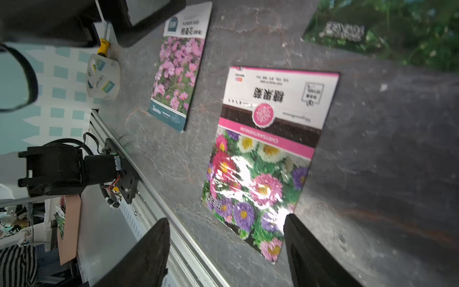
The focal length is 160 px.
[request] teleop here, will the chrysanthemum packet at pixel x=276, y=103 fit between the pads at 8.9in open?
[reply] yes
